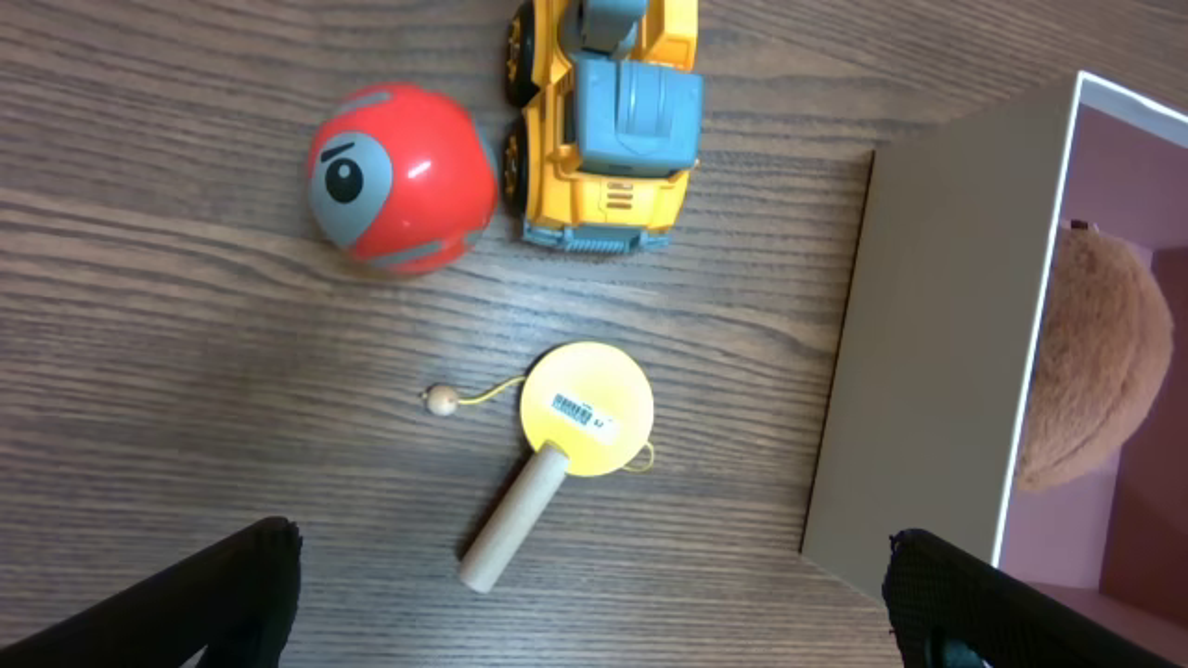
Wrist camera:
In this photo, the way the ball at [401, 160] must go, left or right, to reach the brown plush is right.
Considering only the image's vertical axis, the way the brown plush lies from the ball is down.
